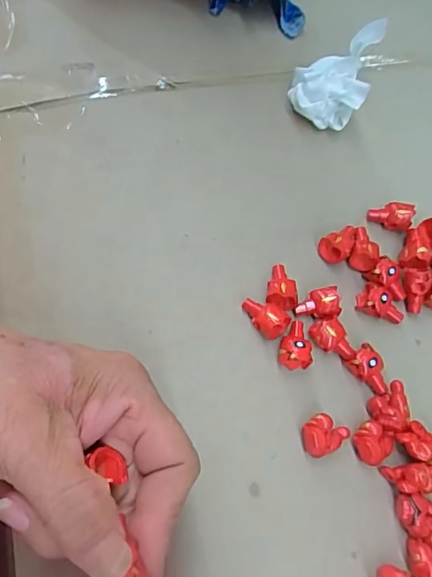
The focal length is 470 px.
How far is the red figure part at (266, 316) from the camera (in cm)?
25.7
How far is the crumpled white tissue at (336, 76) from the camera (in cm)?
31.3
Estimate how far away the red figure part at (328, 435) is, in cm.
23.5
